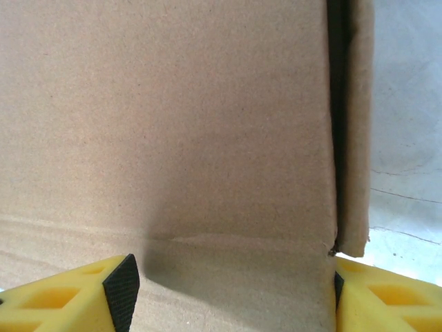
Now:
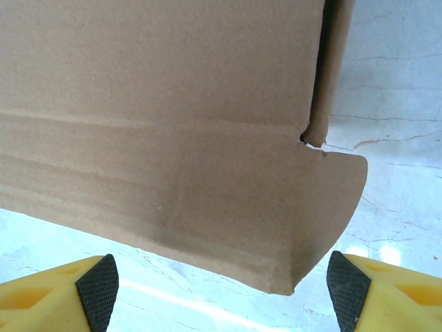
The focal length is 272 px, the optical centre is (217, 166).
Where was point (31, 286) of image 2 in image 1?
on the gripper
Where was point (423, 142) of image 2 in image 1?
out of view
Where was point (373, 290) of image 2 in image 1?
on the gripper
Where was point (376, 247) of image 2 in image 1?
out of view
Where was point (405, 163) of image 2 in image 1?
out of view
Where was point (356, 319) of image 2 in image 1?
on the gripper
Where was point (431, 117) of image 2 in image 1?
out of view
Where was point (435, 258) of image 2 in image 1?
out of view
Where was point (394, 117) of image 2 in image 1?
out of view
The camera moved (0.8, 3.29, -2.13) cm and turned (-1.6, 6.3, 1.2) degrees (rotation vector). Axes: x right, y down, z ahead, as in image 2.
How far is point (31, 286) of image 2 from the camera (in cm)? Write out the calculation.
Same point in image 1: it moves with the camera, so can't triangulate
Estimated depth ≈ 7.0 cm
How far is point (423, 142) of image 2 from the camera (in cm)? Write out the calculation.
Same point in image 1: out of view, so can't triangulate
Estimated depth ≈ 12.2 cm
